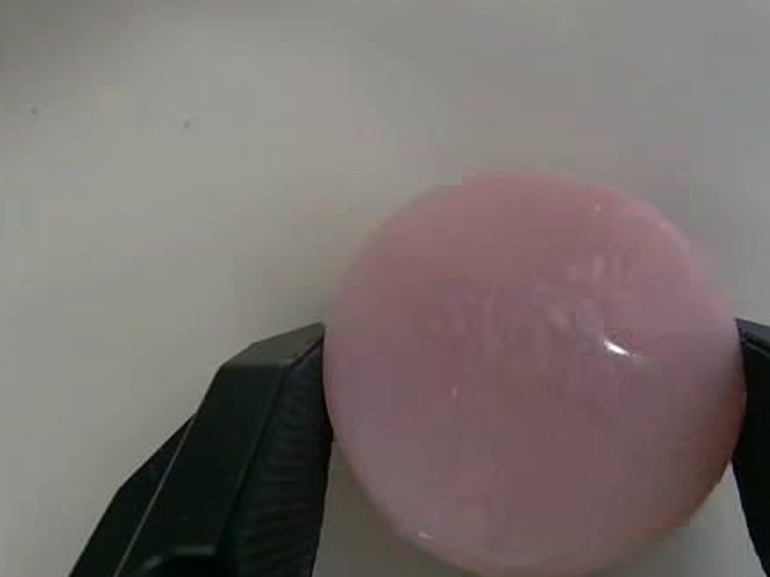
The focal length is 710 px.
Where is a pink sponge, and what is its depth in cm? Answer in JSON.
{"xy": [535, 373], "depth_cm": 8.5}
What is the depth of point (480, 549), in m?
0.082
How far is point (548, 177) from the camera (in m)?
0.097
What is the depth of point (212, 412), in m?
0.072
